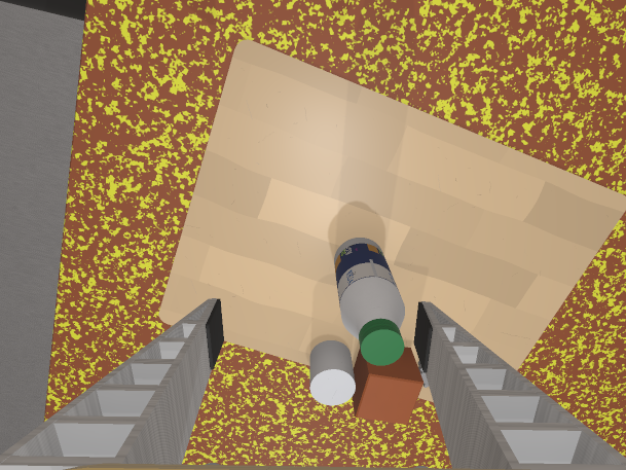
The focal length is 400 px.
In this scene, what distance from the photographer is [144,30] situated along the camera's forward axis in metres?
0.327

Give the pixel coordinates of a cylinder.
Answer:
[331,373]

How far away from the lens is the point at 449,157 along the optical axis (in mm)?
366

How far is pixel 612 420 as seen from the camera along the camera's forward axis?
0.491 meters

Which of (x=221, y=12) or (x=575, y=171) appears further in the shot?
(x=575, y=171)

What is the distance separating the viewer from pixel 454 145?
1.188 ft

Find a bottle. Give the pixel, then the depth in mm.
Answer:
(369, 300), 297 mm

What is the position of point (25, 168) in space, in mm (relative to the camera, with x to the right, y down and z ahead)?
(-705, -164, 996)

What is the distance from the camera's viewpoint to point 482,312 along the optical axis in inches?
16.89

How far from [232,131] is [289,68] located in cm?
7.3

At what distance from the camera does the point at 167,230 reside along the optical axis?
39.2 centimetres

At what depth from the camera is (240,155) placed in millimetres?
364

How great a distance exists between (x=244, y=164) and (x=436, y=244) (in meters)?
0.203

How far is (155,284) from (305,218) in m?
0.169

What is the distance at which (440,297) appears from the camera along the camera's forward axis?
422mm

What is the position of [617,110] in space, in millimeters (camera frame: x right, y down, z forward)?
(274, -112, 353)

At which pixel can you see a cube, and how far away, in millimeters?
(387, 389), 395 millimeters

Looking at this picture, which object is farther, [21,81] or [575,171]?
[21,81]

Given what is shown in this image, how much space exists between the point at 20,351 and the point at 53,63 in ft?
2.710
